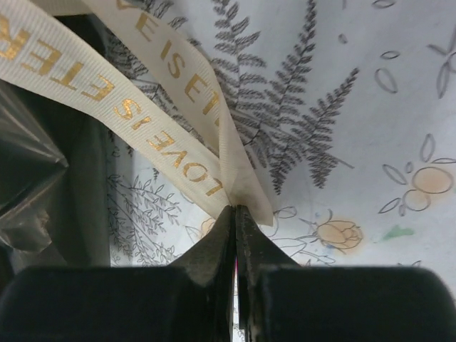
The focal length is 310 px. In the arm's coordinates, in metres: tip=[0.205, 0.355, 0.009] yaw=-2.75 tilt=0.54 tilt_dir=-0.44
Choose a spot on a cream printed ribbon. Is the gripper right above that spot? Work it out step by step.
Cream printed ribbon: pixel (5, 35)
Going straight down, the gripper lands at: (239, 208)
Gap right in the picture ≈ -0.051 m
Gap up in the picture ≈ 0.081 m
Picture right, in the arm's axes = (cos(yaw), sin(yaw)) = (cos(-2.75), sin(-2.75)) = (-0.924, -0.382)
Picture up, in the arm's axes = (-sin(yaw), cos(yaw)) = (0.382, -0.924)
Move = gap right · picture right + gap up · picture up = -0.051 · (-0.924, -0.382) + 0.081 · (0.382, -0.924) = (0.078, -0.055) m
Target = tip + move = (0.205, 0.355) + (0.078, -0.055) = (0.283, 0.300) m
Length of the move = √(0.078² + (-0.055)²) = 0.095 m
Lined up (within 0.02 m)? 0.095 ≥ 0.02, so no
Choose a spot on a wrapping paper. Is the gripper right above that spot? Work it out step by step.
Wrapping paper: pixel (378, 89)
Going straight down, the gripper lands at: (239, 208)
Gap right in the picture ≈ 0.052 m
Gap up in the picture ≈ 0.062 m
Picture right, in the arm's axes = (cos(yaw), sin(yaw)) = (cos(-2.75), sin(-2.75)) = (-0.924, -0.382)
Picture up, in the arm's axes = (-sin(yaw), cos(yaw)) = (0.382, -0.924)
Move = gap right · picture right + gap up · picture up = 0.052 · (-0.924, -0.382) + 0.062 · (0.382, -0.924) = (-0.024, -0.077) m
Target = tip + move = (0.205, 0.355) + (-0.024, -0.077) = (0.181, 0.278) m
Length of the move = √((-0.024)² + (-0.077)²) = 0.081 m
Lined up (within 0.02 m)? 0.081 ≥ 0.02, so no
